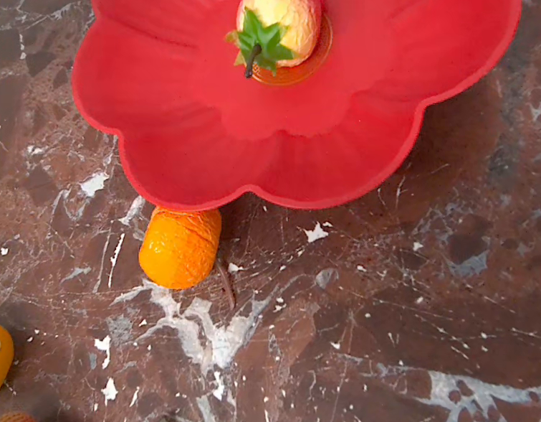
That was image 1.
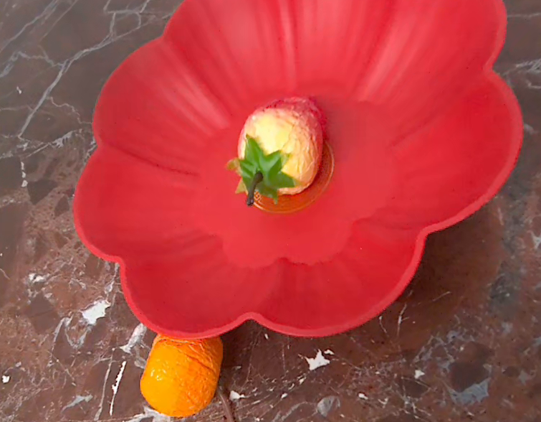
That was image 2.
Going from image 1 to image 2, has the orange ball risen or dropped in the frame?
Dropped.
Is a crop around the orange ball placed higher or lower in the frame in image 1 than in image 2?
Higher.
